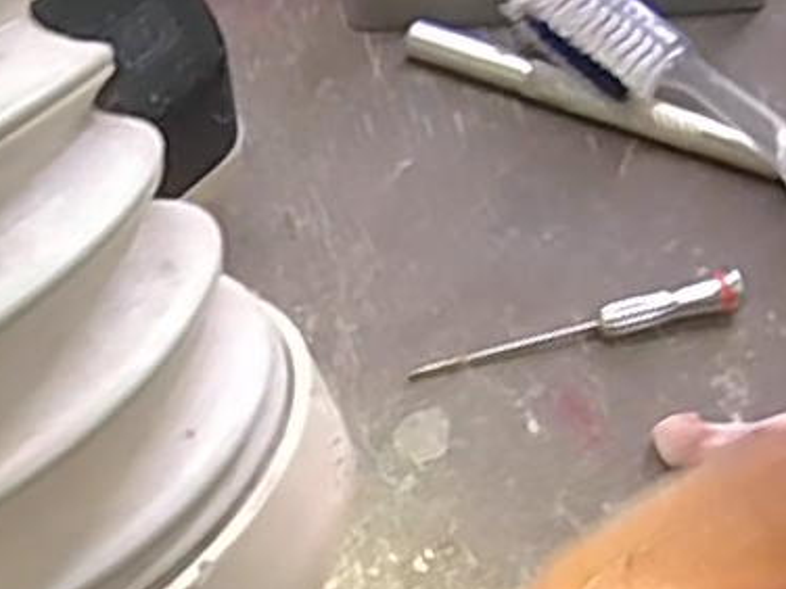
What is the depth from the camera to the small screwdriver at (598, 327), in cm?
25.0
